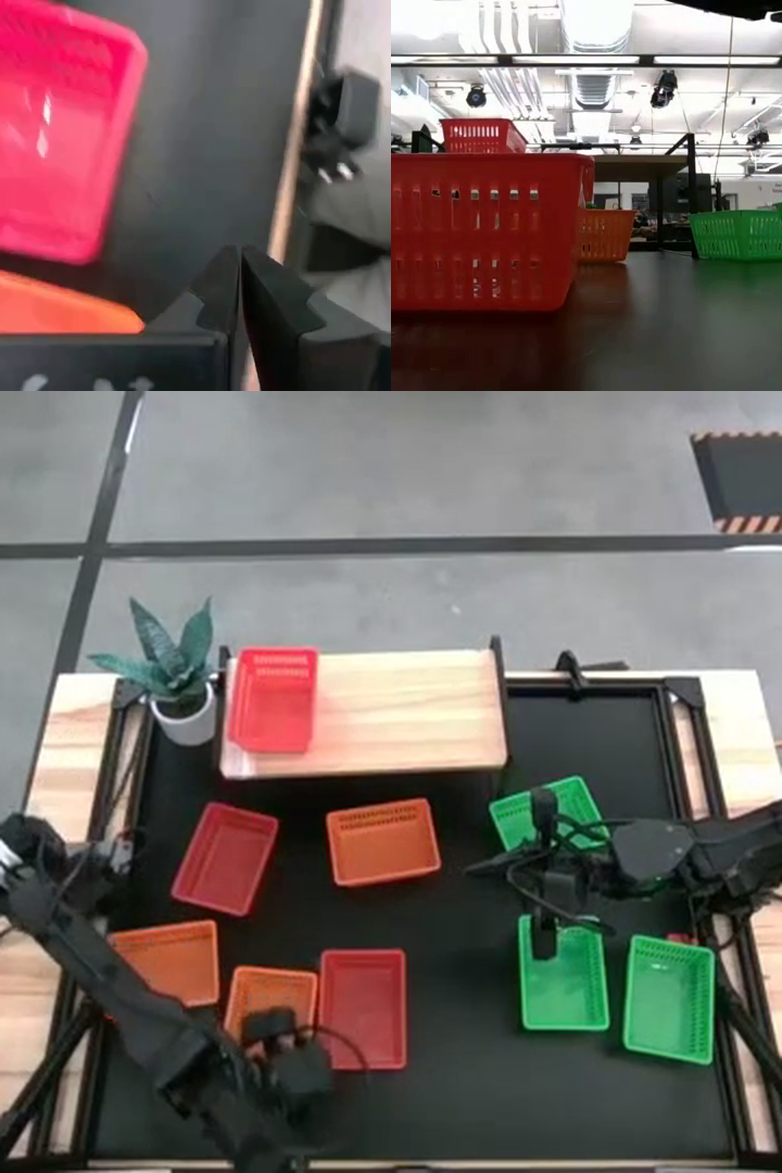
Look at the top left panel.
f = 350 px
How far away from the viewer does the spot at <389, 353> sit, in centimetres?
It's roughly 3.4 cm from the lens.
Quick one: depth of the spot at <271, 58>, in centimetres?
Its depth is about 26.2 cm.
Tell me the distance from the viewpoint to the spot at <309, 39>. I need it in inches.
I'd say 10.7 in.
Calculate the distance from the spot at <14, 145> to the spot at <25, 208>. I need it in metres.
Looks like 0.039 m.
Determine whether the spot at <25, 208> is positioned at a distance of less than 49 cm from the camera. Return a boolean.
True
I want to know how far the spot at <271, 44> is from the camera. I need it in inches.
Estimated at 10.4 in.
